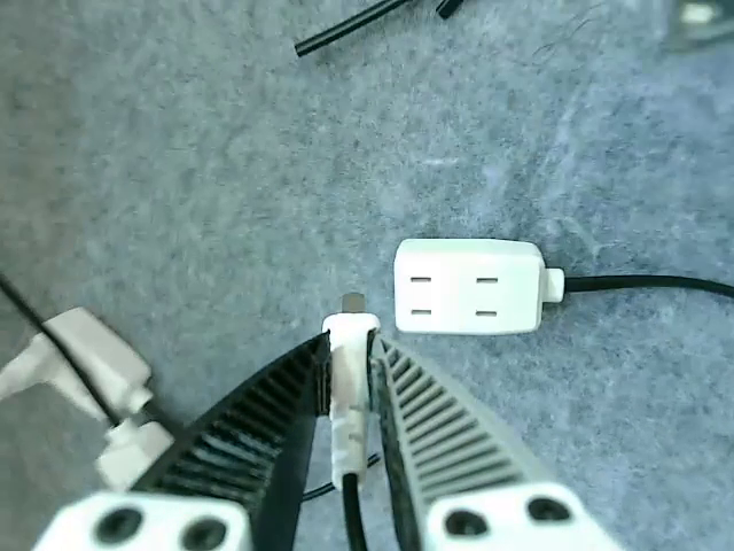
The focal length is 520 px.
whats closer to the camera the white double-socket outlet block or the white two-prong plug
white two-prong plug
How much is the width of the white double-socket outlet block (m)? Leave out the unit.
0.034
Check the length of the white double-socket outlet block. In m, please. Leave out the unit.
0.057
